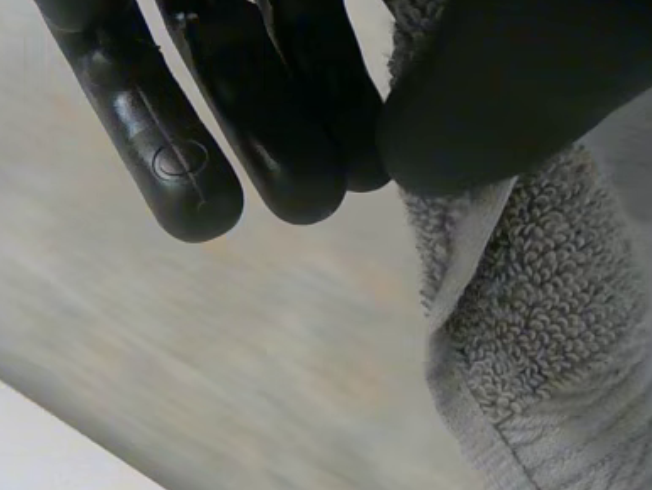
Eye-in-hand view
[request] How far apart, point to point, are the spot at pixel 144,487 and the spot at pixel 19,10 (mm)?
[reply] 468 mm
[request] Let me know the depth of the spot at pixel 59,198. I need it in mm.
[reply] 651 mm
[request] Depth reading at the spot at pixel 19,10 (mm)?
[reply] 654 mm
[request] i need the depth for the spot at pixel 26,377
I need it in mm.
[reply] 659 mm
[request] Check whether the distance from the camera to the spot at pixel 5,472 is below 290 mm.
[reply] no
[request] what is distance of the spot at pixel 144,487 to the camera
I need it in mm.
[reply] 629 mm
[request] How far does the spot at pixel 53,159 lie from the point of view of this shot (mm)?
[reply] 652 mm
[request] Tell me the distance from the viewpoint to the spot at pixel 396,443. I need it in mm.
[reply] 594 mm
